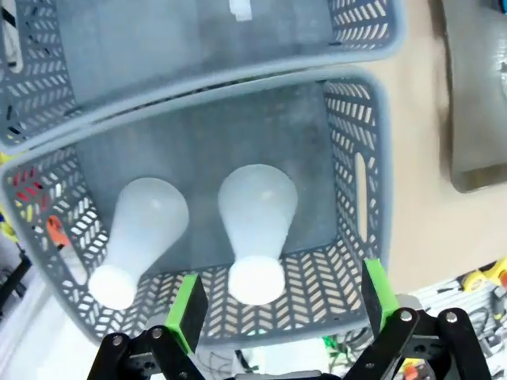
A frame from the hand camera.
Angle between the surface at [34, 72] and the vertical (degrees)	2°
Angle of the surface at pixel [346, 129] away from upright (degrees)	3°
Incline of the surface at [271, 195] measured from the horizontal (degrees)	73°
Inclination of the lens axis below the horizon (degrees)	65°
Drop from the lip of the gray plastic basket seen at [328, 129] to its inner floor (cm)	12.1 cm
